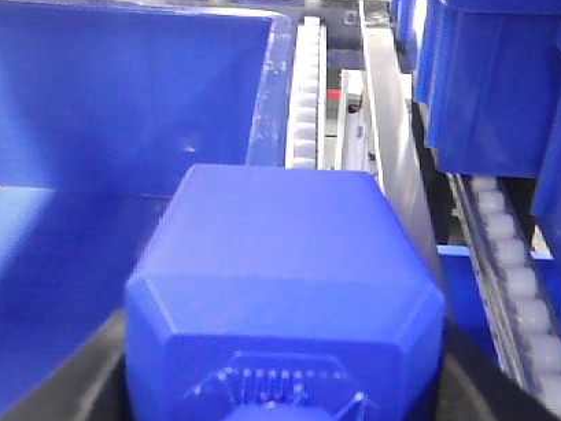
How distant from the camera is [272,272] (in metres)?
0.093

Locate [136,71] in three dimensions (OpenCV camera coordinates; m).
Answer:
(-0.115, -0.110, 0.537)

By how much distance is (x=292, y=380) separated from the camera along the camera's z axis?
84mm

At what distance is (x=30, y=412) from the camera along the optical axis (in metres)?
0.084

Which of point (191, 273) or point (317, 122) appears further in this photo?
point (317, 122)

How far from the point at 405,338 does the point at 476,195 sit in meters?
0.585

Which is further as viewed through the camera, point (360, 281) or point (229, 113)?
point (229, 113)

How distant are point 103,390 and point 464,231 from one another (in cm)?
59.3

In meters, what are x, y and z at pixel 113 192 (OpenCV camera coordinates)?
(-0.149, -0.016, 0.603)

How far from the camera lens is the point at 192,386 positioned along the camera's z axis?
0.085 meters

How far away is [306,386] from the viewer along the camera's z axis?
0.084 m

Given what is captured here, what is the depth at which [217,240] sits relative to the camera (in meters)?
0.104

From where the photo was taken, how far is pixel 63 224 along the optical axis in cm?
56.8

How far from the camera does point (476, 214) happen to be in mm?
628

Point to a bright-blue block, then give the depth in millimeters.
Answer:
(283, 296), 89 millimeters

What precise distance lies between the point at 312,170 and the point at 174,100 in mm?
420

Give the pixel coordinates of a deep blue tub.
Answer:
(51, 89)

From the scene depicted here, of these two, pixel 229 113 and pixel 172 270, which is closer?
pixel 172 270

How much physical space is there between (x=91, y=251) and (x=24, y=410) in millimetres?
471
